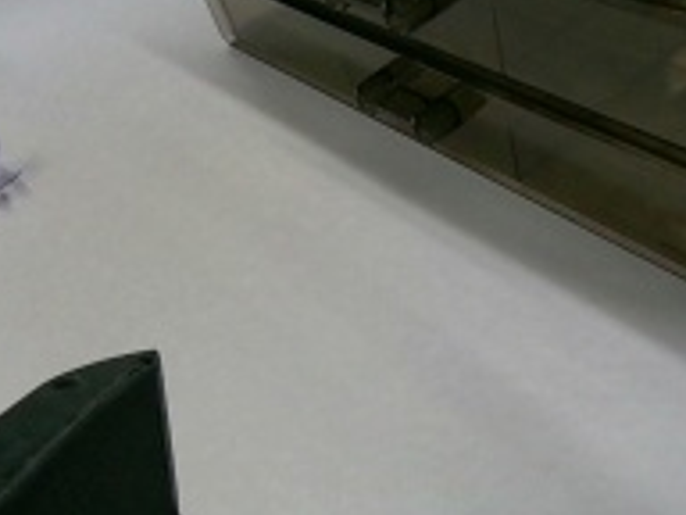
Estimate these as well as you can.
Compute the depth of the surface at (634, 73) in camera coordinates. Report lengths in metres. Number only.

0.153

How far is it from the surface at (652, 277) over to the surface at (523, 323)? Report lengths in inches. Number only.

1.3

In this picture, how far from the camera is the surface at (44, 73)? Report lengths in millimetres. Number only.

345

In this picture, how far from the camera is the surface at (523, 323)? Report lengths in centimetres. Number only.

18.2

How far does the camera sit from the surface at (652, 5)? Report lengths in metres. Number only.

0.139

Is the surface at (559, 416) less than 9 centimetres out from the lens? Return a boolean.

false

